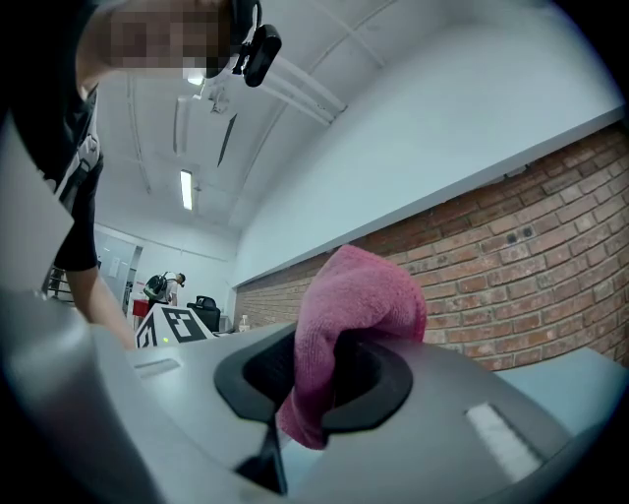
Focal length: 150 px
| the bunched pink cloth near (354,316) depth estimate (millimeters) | 74 |
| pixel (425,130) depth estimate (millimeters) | 492 |
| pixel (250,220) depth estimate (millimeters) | 3336 |
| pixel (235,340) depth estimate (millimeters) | 62 |
